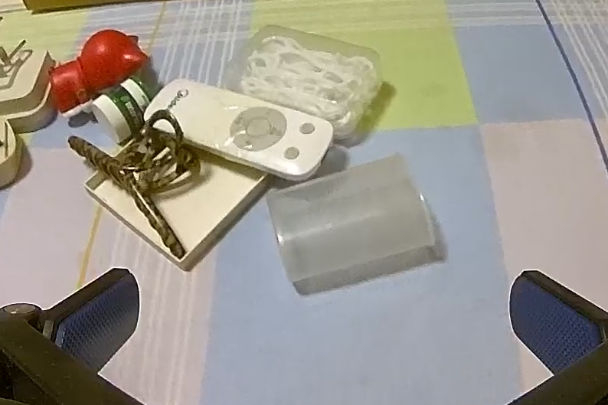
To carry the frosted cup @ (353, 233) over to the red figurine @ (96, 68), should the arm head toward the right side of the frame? no
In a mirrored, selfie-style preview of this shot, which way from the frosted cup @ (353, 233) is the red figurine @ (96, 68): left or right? right
